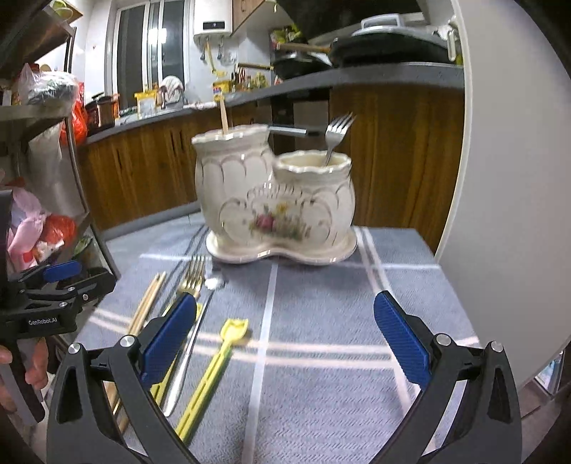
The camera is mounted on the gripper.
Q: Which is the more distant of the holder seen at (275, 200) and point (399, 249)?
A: Point (399, 249)
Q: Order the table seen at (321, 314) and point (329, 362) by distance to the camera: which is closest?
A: Point (329, 362)
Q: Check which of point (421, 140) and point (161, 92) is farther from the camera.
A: Point (161, 92)
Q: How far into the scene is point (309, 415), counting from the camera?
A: Roughly 12 cm
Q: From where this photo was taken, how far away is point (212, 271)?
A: Roughly 26 cm
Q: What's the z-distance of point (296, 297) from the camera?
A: Roughly 22 cm
